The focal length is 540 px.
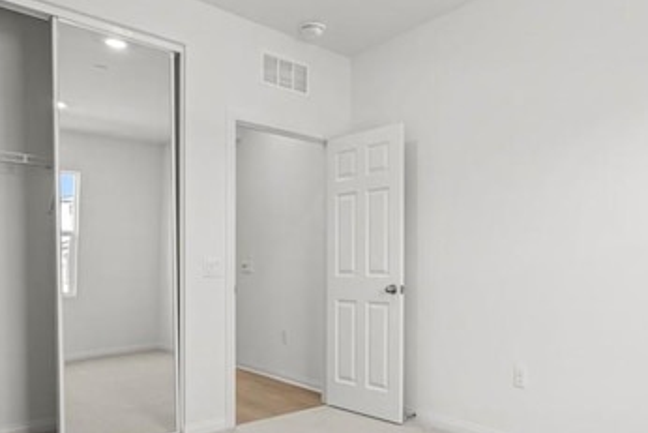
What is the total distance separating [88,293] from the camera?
352 centimetres

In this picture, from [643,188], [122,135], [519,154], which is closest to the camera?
[643,188]

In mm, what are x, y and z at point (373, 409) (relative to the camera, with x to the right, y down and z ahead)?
(360, 1398, 3795)

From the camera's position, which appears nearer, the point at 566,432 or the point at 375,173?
the point at 566,432

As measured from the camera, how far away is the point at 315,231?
5016 mm

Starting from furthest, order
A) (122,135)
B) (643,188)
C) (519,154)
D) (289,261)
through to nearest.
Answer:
(289,261), (122,135), (519,154), (643,188)

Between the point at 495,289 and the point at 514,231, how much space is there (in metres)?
0.38

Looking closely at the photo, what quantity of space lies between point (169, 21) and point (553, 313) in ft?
9.71

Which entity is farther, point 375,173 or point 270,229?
point 270,229

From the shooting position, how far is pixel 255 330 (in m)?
5.73

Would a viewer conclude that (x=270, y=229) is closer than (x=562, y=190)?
No

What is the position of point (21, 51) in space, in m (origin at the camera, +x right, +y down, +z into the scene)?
(-1.87, -1.02, 4.10)

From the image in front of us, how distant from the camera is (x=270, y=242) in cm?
562

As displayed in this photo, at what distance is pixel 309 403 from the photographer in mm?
4302

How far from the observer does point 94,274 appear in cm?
355

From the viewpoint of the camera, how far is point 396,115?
4116 mm

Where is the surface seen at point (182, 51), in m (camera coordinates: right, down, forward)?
(-0.85, -1.02, 3.85)

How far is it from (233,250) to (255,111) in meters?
1.00

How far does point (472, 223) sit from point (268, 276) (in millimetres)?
2724

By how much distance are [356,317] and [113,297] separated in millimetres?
1588

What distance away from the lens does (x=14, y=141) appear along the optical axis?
404 centimetres

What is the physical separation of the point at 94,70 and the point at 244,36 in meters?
1.00

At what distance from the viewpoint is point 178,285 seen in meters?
3.70
